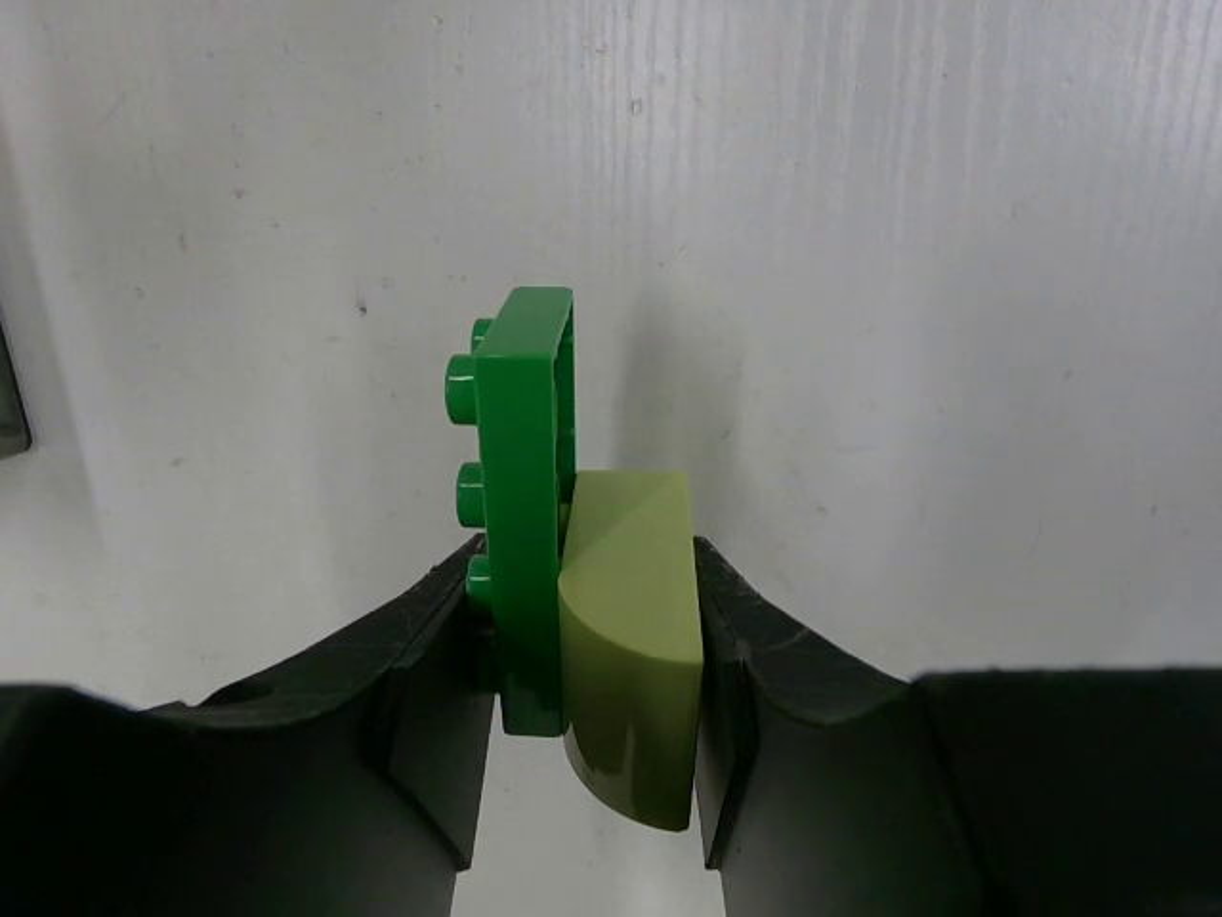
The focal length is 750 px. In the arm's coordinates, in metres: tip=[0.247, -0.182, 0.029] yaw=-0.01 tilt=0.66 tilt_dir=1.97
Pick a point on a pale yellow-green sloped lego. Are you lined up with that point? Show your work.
Pale yellow-green sloped lego: pixel (629, 650)
Spot straight below the gripper: (615, 518)
Error right in the picture ≈ 0.025 m
Error up in the picture ≈ 0.011 m (measured in the arm's xy plane; from this camera angle, the point appears below the landing spot)
Picture right, in the arm's axes = (cos(yaw), sin(yaw)) = (cos(-0.01), sin(-0.01)) = (1.000, -0.010)
Picture up, in the arm's axes = (-sin(yaw), cos(yaw)) = (0.010, 1.000)
Move = error right × picture right + error up × picture up = 0.025 × (1.000, -0.010) + 0.011 × (0.010, 1.000) = (0.025, 0.011) m
Goal = tip + move = (0.247, -0.182) + (0.025, 0.011) = (0.272, -0.171) m
Distance to move = √(0.025² + 0.011²) = 0.027 m
Lined up (within 0.02 m)? 0.027 ≥ 0.02, so no
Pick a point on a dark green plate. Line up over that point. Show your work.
Dark green plate: pixel (531, 499)
Spot straight below the gripper: (615, 518)
Error right in the picture ≈ 0.010 m (measured in the arm's xy plane; from this camera angle, the point appears left of the landing spot)
Error up in the picture ≈ 0.027 m
Picture right, in the arm's axes = (cos(yaw), sin(yaw)) = (cos(-0.01), sin(-0.01)) = (1.000, -0.010)
Picture up, in the arm's axes = (-sin(yaw), cos(yaw)) = (0.010, 1.000)
Move = error right × picture right + error up × picture up = 0.010 × (1.000, -0.010) + 0.027 × (0.010, 1.000) = (0.010, 0.027) m
Goal = tip + move = (0.247, -0.182) + (0.010, 0.027) = (0.257, -0.155) m
Distance to move = √(0.010² + 0.027²) = 0.029 m
Lined up before the move (within 0.02 m)? 0.029 ≥ 0.02, so no
